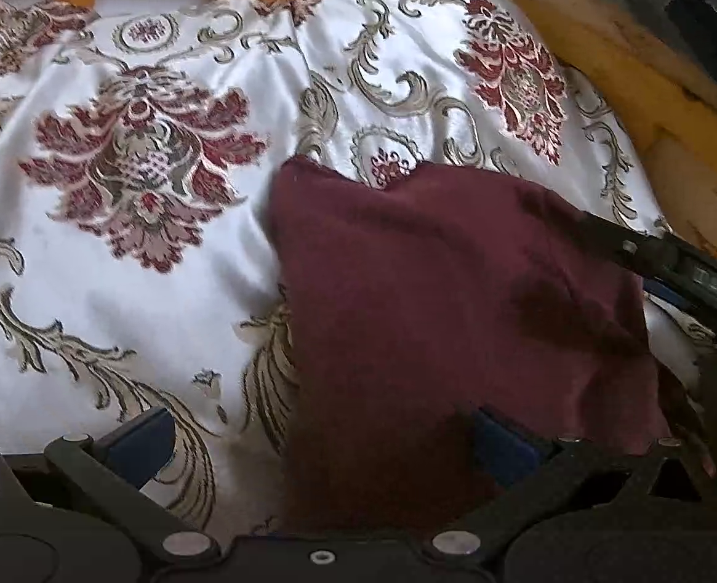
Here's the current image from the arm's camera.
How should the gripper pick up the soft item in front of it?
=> Pinch an edge and lift gently
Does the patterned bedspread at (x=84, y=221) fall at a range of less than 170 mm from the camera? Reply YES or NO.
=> NO
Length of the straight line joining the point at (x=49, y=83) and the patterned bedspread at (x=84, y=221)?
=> ~139 mm
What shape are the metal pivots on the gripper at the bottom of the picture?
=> Round
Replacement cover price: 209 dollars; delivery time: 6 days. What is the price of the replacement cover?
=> The replacement cover costs 209 dollars.
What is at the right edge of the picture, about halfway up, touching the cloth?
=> A black gripper or robot arm
